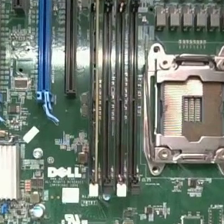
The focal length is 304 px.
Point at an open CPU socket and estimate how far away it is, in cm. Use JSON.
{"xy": [191, 106], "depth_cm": 23.8}
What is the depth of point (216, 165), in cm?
24.0
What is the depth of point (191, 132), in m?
0.237
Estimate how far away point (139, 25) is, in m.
0.240
